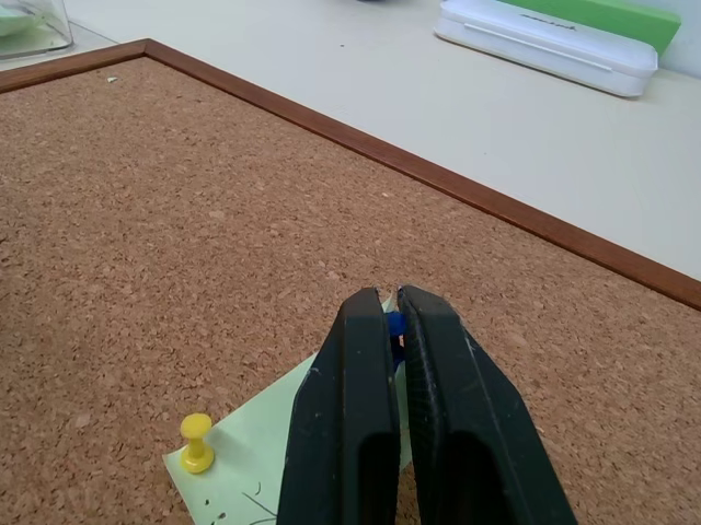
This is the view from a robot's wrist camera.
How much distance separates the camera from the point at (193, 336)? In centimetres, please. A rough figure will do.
13 cm
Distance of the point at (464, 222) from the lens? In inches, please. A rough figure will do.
7 in
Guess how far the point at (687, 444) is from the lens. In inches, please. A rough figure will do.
5 in
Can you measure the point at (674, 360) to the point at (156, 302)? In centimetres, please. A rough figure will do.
18 cm
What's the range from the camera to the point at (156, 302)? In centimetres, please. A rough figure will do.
13 cm
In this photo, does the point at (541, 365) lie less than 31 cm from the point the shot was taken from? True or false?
True
